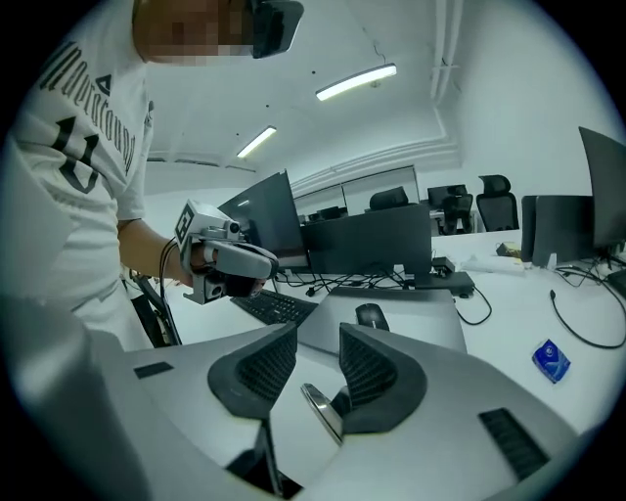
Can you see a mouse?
Yes.
